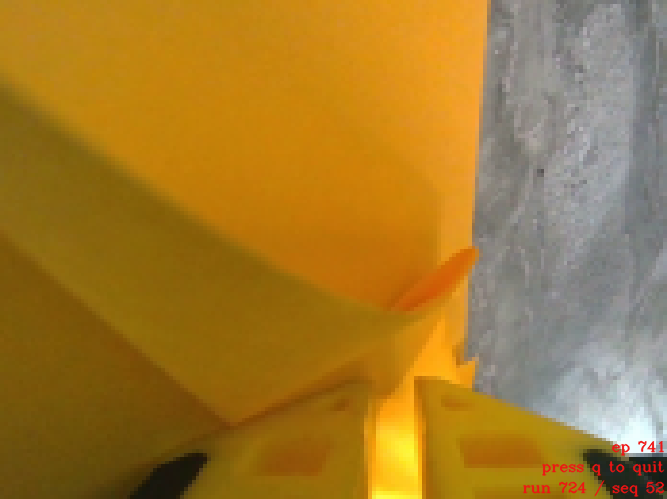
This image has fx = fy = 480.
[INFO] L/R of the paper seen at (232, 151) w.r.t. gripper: Left
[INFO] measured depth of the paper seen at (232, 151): 5.6 centimetres
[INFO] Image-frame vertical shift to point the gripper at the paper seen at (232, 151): Up
